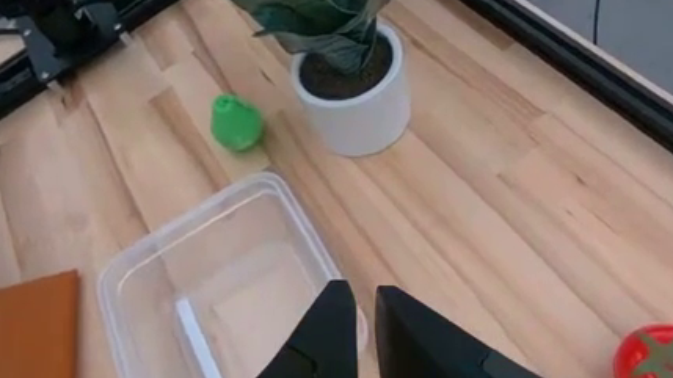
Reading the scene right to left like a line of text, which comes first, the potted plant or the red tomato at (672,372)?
The red tomato

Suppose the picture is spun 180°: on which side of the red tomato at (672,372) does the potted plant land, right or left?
Right

